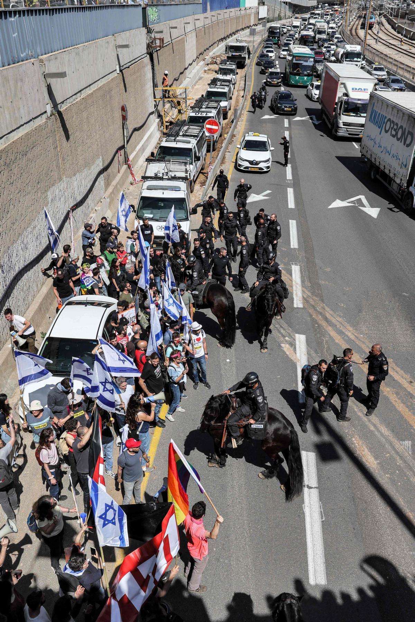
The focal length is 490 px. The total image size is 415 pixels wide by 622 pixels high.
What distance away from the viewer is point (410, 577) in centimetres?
637

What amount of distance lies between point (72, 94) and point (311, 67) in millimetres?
36761

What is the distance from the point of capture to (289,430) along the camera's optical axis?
7.49 meters

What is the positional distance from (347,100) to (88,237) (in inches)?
823

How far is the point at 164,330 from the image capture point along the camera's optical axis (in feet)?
34.6

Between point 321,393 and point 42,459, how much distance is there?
4693 millimetres

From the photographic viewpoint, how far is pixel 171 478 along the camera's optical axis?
6016 mm

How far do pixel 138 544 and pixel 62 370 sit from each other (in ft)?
11.2

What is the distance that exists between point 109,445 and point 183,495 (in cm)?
214

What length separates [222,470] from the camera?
7957 millimetres

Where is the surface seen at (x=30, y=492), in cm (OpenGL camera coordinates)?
(-274, -281, -756)

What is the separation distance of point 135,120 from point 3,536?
74.3 ft

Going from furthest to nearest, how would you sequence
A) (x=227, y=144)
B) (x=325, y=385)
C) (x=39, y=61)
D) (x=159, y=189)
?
(x=227, y=144), (x=159, y=189), (x=39, y=61), (x=325, y=385)

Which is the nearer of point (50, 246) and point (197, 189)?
point (50, 246)

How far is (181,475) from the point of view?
6.16 metres

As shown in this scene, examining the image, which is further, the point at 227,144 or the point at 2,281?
the point at 227,144

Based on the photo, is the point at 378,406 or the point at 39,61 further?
the point at 39,61

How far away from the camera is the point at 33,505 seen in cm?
576

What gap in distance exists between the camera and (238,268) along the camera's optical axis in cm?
1441

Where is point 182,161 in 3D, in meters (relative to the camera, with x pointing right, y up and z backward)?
(-1.00, 5.86, -19.14)

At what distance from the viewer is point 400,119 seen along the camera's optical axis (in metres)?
19.2

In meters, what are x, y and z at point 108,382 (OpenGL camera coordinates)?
(-1.57, -1.13, -7.75)

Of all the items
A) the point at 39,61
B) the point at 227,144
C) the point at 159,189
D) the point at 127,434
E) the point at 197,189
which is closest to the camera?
the point at 127,434
